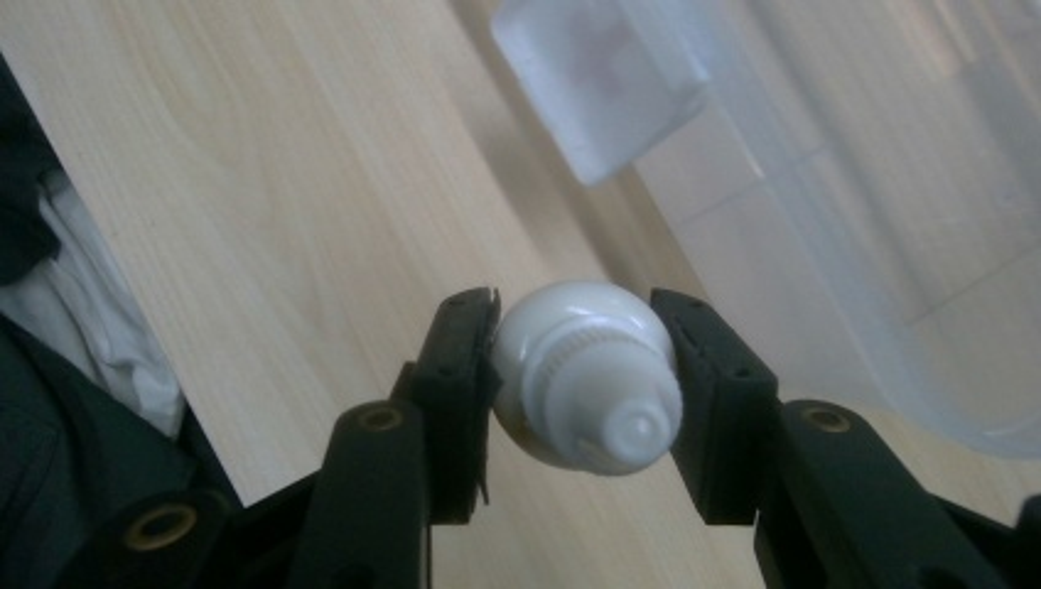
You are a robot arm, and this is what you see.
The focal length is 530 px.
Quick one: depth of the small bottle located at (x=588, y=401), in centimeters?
Around 7 centimeters.
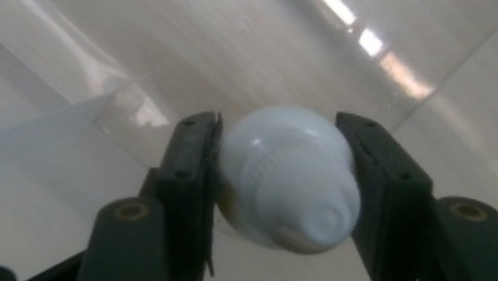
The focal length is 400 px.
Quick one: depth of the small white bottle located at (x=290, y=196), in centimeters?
Around 7 centimeters.
